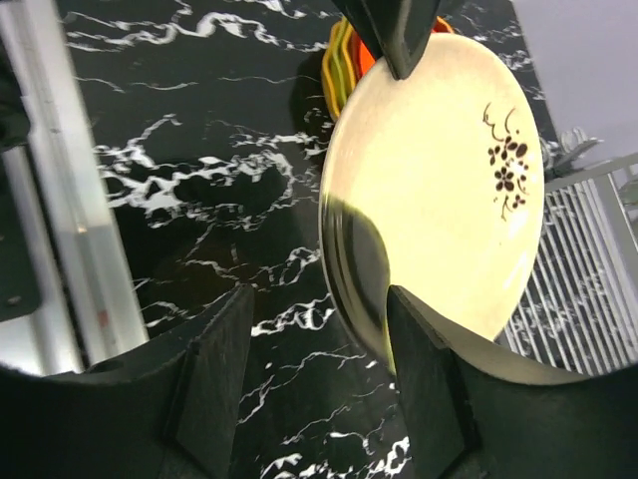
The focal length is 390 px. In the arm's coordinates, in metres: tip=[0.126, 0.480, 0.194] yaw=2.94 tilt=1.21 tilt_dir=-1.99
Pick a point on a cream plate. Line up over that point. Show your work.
Cream plate: pixel (433, 157)
Going straight down, the gripper lands at: (318, 294)
Error right in the picture ≈ 0.056 m
Error up in the picture ≈ 0.069 m
Picture right, in the arm's axes = (cos(yaw), sin(yaw)) = (cos(2.94), sin(2.94)) = (-0.980, 0.200)
Picture up, in the arm's axes = (-sin(yaw), cos(yaw)) = (-0.200, -0.980)
Move = error right * picture right + error up * picture up = 0.056 * (-0.980, 0.200) + 0.069 * (-0.200, -0.980) = (-0.069, -0.056) m
New position = tip + move = (0.126, 0.480) + (-0.069, -0.056) = (0.057, 0.424) m
Distance to move = sqrt((-0.069)^2 + (-0.056)^2) = 0.089 m
Lined up before the move (within 0.02 m)? 0.089 >= 0.02, so no
